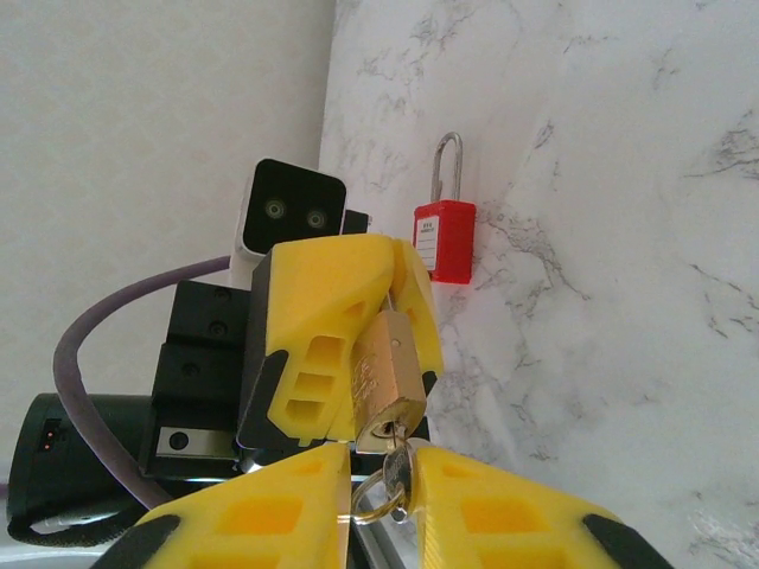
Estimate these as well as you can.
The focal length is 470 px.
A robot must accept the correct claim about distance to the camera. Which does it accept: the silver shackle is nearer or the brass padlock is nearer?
The brass padlock is nearer
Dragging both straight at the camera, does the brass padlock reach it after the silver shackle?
No
